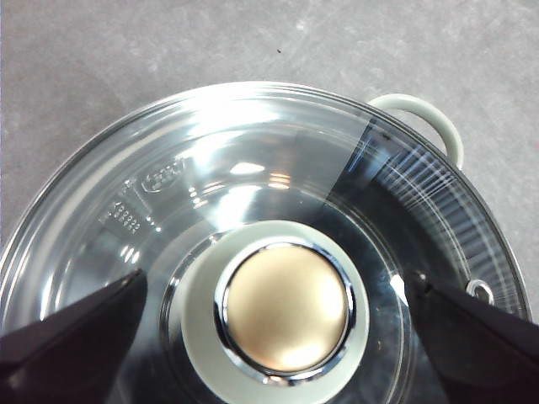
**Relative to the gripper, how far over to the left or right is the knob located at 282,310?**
0.2 cm right

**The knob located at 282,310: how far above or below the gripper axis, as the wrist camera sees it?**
0.4 cm down

